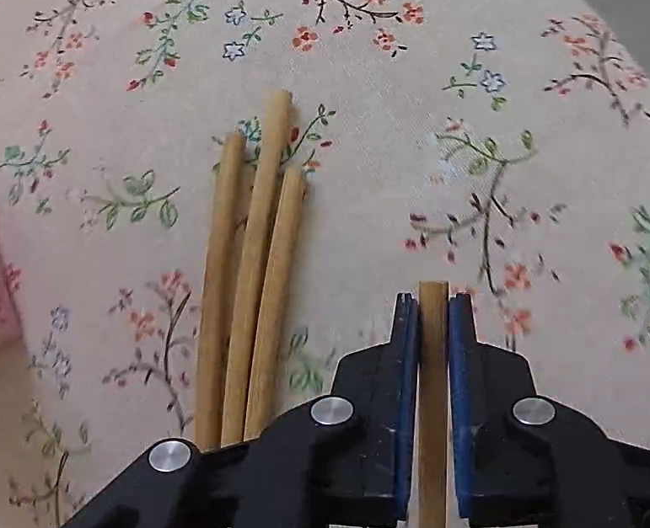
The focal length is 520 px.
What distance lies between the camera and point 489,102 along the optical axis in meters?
0.180

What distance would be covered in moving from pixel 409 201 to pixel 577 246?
0.202ft

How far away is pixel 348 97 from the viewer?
18.6cm

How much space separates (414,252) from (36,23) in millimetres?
215

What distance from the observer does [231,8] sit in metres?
0.200

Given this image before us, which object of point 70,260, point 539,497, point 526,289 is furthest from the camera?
point 70,260

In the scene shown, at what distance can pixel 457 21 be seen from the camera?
187 millimetres

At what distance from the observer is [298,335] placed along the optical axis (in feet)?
0.570

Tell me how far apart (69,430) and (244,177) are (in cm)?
12.1

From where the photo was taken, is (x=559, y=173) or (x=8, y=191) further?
(x=8, y=191)

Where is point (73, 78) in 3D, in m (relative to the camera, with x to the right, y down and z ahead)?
(-0.116, -0.075, 0.203)

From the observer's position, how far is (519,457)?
0.226 feet

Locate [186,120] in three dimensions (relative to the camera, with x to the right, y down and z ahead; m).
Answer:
(-0.055, -0.053, 0.192)

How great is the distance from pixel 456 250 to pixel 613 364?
69mm

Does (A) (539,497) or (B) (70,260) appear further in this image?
(B) (70,260)

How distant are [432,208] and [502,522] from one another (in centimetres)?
12.4

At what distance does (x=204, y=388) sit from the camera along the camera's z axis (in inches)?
6.62

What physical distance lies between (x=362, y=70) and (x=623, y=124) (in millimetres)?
105

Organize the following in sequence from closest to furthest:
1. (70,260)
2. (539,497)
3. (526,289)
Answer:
(539,497), (526,289), (70,260)

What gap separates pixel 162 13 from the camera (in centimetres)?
20.3

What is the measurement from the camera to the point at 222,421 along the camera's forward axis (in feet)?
0.551

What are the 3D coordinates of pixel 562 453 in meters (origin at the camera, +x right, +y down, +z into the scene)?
(0.031, 0.028, 0.064)
